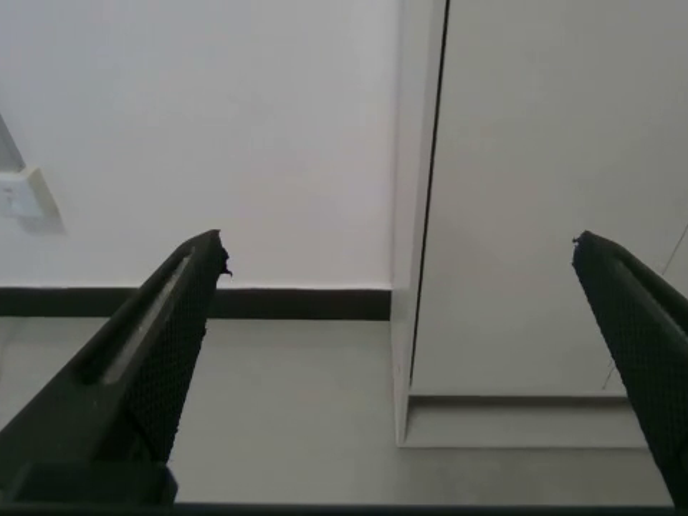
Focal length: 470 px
Q: What is the true 3D distance from the spot at pixel (532, 109) to the spot at pixel (25, 235) (centimeters)? Use a full sentence.
A: Measured point to point, the spot at pixel (532, 109) and the spot at pixel (25, 235) are 70.2 centimetres apart.
Q: how much deeper in the frame is the spot at pixel (432, 462) than the spot at pixel (532, 109)
I need it in centimeters. Use a full sentence.
A: From the camera, the spot at pixel (432, 462) is more distant than the spot at pixel (532, 109) by 27.3 centimetres.
Q: How much more distant than the spot at pixel (413, 260) is the spot at pixel (513, 442) (centimeters)? Use a full sentence.
A: The extra depth of the spot at pixel (513, 442) over the spot at pixel (413, 260) is 19.6 centimetres.
